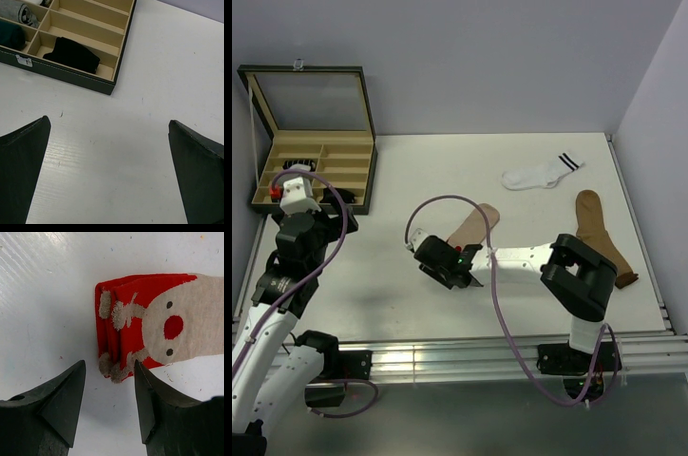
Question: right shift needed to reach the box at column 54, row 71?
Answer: No

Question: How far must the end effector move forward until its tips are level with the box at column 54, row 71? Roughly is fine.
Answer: Around 20 centimetres

